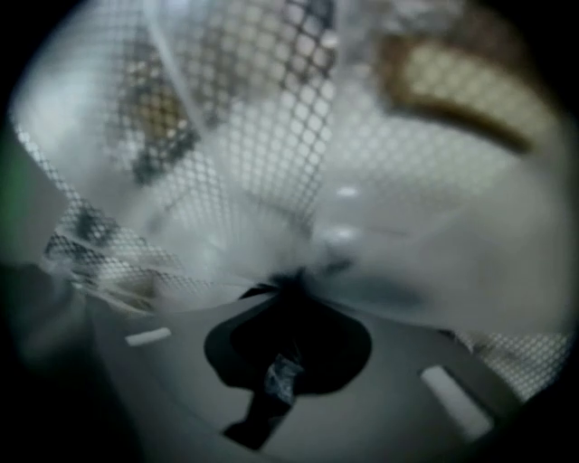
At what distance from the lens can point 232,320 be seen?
50 mm

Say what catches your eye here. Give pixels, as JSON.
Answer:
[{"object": "bag film", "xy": [426, 263]}, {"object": "mesh wall", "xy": [270, 99]}]
